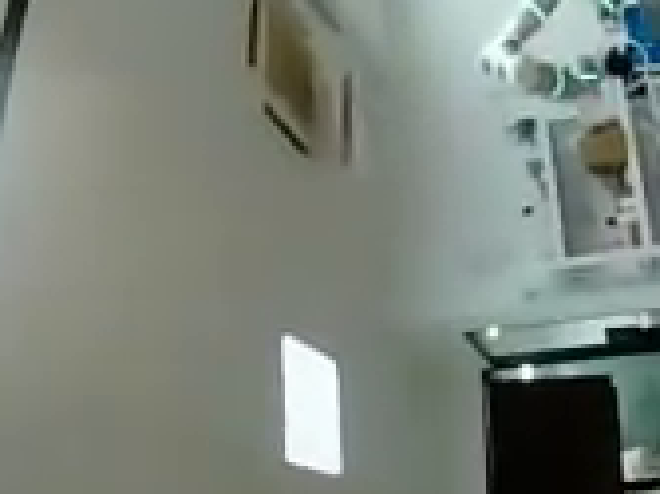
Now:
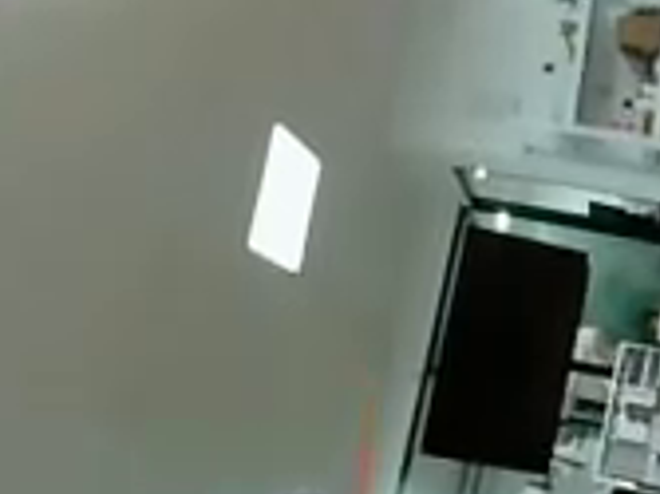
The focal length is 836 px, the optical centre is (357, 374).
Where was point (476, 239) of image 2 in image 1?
[502, 394]
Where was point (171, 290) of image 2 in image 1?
out of view
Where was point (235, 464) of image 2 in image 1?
out of view
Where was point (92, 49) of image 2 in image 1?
[88, 299]
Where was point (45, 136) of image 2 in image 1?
[62, 392]
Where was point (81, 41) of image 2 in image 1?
[75, 294]
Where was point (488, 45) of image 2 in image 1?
[464, 205]
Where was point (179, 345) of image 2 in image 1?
out of view
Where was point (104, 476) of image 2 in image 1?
out of view
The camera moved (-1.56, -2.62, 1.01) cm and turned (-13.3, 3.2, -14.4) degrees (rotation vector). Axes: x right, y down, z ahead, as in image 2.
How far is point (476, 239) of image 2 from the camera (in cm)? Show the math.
Same point in image 1: (502, 394)
Lens distortion: small
Corrected for the turn = (502, 394) rotated by (13.3, -3.2, 14.4) degrees = (472, 230)
Shift in y = 230 - 239 = -9 px, too small to triangulate
Estimated depth ≈ 214.9 cm
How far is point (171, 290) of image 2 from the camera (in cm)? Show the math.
Same point in image 1: out of view, so can't triangulate
Estimated depth ≈ 306.5 cm
